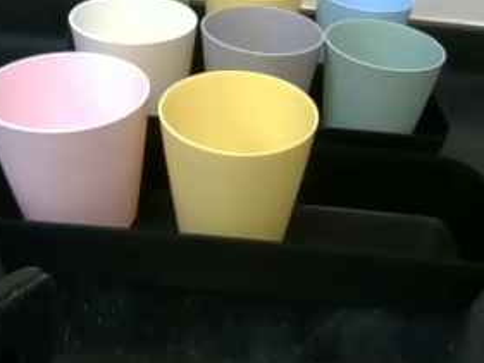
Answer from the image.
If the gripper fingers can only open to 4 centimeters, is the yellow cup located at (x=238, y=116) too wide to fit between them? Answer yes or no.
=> Yes.
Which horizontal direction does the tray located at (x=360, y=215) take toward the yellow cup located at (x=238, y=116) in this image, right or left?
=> Left.
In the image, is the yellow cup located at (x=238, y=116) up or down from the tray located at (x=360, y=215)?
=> Up.
